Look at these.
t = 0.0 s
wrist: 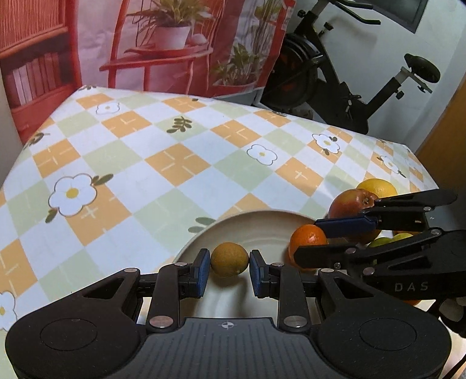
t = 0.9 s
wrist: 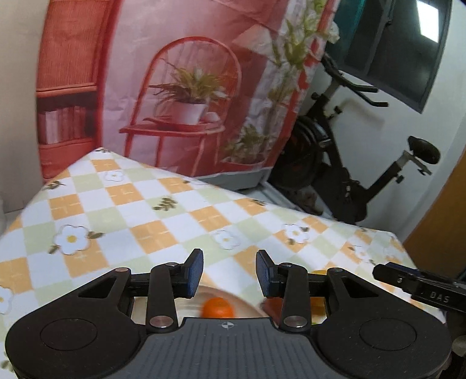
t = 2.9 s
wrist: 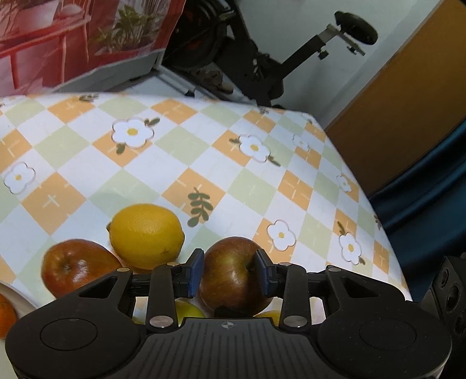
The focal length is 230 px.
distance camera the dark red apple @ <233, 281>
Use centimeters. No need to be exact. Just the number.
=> 14
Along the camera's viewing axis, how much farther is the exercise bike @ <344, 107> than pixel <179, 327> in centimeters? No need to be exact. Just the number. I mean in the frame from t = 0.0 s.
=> 103
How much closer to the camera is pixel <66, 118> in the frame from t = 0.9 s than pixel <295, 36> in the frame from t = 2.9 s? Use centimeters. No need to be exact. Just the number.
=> 52
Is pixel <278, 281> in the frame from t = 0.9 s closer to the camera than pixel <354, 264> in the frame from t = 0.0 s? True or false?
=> true
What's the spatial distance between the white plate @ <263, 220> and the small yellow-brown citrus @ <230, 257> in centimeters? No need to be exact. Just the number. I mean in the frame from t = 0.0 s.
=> 6
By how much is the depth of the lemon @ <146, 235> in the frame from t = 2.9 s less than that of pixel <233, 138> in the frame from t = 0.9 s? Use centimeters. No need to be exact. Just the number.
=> 90
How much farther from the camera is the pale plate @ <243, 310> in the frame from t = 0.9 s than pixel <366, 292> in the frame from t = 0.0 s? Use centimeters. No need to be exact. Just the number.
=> 17
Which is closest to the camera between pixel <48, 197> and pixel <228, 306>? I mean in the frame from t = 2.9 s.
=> pixel <228, 306>
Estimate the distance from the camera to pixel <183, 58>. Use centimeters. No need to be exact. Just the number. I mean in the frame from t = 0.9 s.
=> 65
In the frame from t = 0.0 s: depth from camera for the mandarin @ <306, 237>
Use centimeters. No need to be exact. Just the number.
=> 17
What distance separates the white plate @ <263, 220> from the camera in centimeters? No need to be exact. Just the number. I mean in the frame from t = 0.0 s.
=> 20
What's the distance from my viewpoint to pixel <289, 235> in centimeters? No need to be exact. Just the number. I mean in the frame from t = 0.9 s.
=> 43
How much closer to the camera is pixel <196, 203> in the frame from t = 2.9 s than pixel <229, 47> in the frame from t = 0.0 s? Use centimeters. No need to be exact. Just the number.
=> 58
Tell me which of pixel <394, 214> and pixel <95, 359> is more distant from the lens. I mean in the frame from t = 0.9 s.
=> pixel <394, 214>
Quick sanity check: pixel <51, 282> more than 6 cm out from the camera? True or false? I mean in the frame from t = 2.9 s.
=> true
